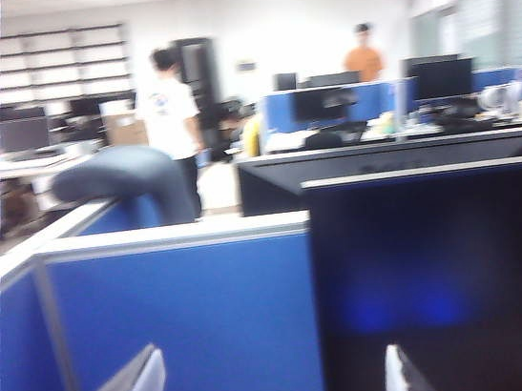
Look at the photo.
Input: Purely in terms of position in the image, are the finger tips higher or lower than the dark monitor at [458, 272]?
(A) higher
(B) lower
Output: (B) lower
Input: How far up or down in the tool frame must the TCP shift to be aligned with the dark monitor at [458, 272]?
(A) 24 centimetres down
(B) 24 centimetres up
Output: (A) 24 centimetres down
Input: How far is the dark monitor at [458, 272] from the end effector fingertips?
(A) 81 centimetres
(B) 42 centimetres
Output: (B) 42 centimetres
